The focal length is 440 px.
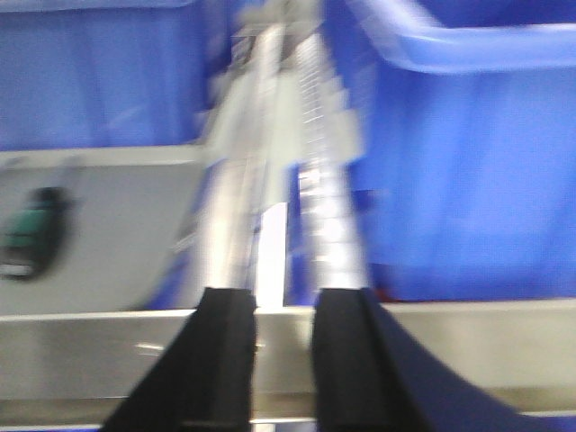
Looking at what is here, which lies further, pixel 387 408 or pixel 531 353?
pixel 531 353

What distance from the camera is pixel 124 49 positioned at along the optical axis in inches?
16.74

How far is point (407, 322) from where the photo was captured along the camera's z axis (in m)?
0.276

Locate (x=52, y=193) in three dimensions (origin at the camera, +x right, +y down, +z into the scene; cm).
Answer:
(-19.6, -0.7, 37.0)

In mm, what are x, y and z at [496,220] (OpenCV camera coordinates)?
(116, 10, 251)

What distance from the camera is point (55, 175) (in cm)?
42.0

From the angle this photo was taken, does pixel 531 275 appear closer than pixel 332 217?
Yes

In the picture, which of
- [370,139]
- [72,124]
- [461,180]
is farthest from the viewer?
[72,124]

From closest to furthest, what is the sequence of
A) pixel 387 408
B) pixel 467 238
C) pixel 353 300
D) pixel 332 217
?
1. pixel 387 408
2. pixel 353 300
3. pixel 467 238
4. pixel 332 217

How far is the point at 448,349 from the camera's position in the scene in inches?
10.73

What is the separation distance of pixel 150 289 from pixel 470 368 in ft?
0.673

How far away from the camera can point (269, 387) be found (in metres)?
0.276

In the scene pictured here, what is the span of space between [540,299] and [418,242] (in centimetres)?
9.6

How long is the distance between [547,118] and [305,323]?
6.95 inches

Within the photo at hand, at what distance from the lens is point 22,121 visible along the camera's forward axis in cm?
46.6

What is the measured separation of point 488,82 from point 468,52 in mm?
28

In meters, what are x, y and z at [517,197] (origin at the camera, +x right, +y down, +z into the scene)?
(0.124, -0.002, 0.242)

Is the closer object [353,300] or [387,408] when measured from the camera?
[387,408]

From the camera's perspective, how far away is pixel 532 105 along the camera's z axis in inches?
8.31

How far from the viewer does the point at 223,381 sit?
0.251ft

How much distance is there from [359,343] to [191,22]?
38.9 cm

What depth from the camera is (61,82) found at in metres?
0.443

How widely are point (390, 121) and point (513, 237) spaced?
0.097 m
